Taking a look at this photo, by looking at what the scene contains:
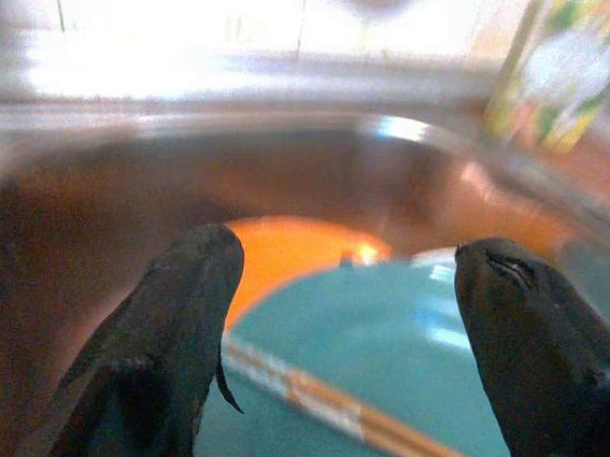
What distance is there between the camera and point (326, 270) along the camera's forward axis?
29.2 cm

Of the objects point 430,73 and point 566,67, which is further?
point 430,73

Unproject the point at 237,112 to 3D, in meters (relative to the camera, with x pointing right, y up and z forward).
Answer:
(-0.058, 0.099, 0.368)

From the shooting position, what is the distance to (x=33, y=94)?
12.88 inches

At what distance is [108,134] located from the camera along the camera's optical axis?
1.026ft

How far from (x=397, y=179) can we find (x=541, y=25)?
0.548ft

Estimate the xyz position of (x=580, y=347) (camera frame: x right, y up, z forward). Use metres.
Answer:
(0.040, -0.017, 0.063)

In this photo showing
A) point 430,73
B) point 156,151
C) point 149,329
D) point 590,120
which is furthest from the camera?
point 430,73

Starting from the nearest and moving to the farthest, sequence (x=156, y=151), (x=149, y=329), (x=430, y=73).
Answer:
(x=149, y=329) → (x=156, y=151) → (x=430, y=73)

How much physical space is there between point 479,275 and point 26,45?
0.386 meters

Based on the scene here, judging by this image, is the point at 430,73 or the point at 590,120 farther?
the point at 430,73

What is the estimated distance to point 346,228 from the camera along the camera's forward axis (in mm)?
386

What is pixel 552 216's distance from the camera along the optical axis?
11.93 inches

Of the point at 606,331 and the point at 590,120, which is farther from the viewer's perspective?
the point at 590,120

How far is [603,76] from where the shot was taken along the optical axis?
344 mm

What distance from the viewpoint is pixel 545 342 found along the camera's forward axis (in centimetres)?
6.7

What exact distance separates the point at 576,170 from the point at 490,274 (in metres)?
0.344

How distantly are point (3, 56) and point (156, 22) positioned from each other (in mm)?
117

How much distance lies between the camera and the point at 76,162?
289 mm

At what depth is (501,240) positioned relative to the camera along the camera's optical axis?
0.094 meters

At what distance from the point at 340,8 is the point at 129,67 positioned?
0.193 metres

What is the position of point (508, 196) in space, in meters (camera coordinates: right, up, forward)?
(0.156, 0.025, 0.330)

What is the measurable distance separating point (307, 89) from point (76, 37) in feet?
0.634
